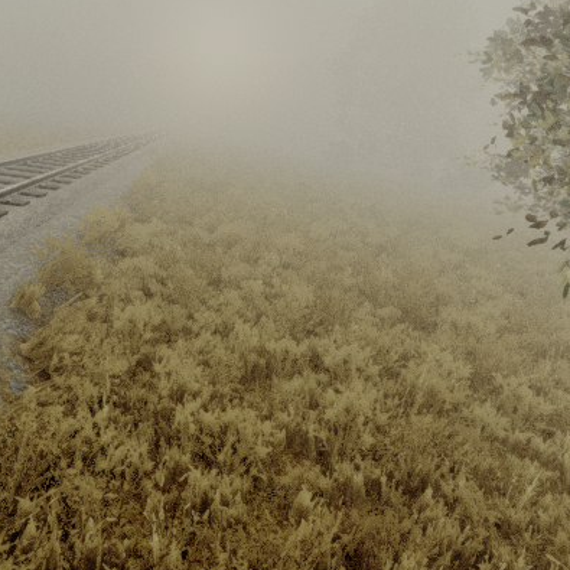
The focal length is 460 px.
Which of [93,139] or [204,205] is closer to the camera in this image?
[204,205]

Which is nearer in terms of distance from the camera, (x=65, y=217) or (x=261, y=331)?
(x=261, y=331)

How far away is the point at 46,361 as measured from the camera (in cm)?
455

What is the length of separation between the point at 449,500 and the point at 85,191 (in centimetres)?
1072

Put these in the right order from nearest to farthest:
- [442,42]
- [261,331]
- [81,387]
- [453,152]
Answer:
[81,387] < [261,331] < [442,42] < [453,152]

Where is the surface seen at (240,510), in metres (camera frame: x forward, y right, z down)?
(3.53, -0.34, 1.55)

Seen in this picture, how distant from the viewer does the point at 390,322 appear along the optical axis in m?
7.76

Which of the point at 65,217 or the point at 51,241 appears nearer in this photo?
the point at 51,241

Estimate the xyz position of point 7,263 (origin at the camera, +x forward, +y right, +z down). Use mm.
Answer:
(6077, -3814, -312)

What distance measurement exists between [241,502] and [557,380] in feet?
16.0

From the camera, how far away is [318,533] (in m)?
3.41

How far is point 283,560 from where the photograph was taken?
2886 mm

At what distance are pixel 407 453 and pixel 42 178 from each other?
1021cm

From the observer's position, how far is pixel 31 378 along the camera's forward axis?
4383 mm

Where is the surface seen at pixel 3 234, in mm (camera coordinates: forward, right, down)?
(6886, -4435, -807)

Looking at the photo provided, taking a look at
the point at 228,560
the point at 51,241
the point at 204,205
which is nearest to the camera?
the point at 228,560

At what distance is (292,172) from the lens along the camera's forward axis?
27.9m

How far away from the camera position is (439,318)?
26.5 feet

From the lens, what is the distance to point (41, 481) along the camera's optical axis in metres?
3.43

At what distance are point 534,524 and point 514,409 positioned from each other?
5.77ft
